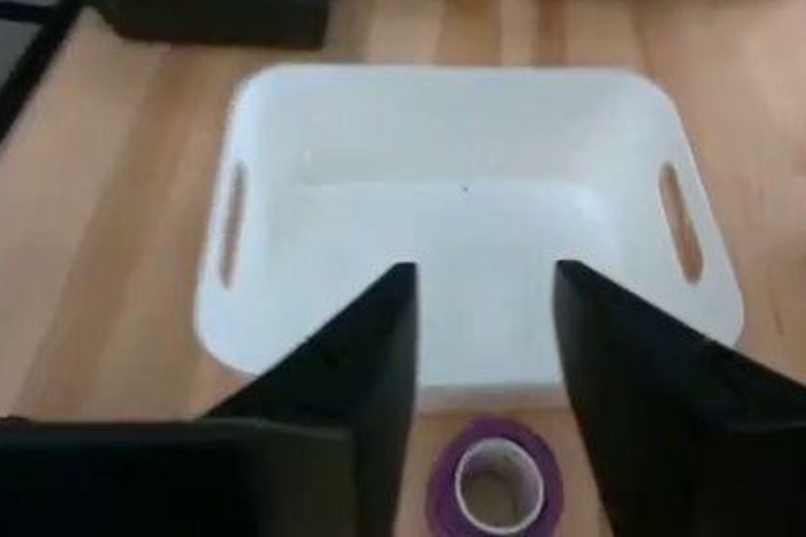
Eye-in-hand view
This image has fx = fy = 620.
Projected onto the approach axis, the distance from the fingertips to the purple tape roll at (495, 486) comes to 8.9cm.
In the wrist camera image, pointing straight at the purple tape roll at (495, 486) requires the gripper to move down.
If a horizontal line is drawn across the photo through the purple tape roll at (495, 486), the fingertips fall above it.
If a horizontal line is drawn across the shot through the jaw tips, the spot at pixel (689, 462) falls below it.
